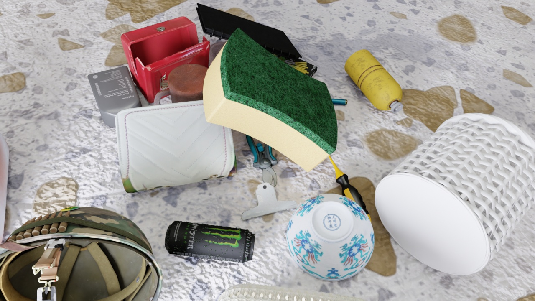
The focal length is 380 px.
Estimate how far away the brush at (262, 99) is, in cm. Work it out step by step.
Edge pixels: (208, 67), (335, 149)
Real span across the line of sight ≈ 28.0 cm
Span in the image = √((335 − 208)² + (149 − 67)²) = 151 px
Distance from the camera = focal length × real span ÷ span in the image = 380 × 28.0 ÷ 151 = 70.5 cm
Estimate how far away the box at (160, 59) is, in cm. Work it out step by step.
Edge pixels: (136, 84), (206, 39)
Real span across the line of sight ≈ 18.0 cm
Span in the image = √((206 − 136)² + (84 − 39)²) = 83 px
Distance from the camera = focal length × real span ÷ span in the image = 380 × 18.0 ÷ 83 = 82.4 cm
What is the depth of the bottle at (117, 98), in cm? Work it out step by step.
Edge pixels: (95, 73), (114, 127)
Real span across the line of sight ≈ 11.7 cm
Span in the image = √((114 − 95)² + (127 − 73)²) = 57 px
Distance from the camera = focal length × real span ÷ span in the image = 380 × 11.7 ÷ 57 = 78.0 cm
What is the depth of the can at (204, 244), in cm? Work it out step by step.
Edge pixels: (165, 236), (253, 247)
Real span across the line of sight ≈ 14.1 cm
Span in the image = √((253 − 165)² + (247 − 236)²) = 89 px
Distance from the camera = focal length × real span ÷ span in the image = 380 × 14.1 ÷ 89 = 60.2 cm
